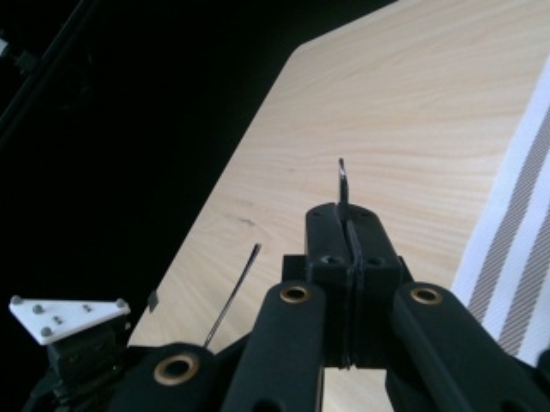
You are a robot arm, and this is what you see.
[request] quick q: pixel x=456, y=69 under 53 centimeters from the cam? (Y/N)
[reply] Y.
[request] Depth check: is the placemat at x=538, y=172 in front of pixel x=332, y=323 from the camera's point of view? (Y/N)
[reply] N.
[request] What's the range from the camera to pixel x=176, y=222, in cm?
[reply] 125.0 centimeters.
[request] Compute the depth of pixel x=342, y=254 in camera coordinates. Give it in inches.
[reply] 3.3 inches.
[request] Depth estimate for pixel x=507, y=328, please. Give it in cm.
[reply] 18.9 centimeters.
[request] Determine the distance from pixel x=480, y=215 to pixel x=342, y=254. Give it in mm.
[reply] 189 millimeters.
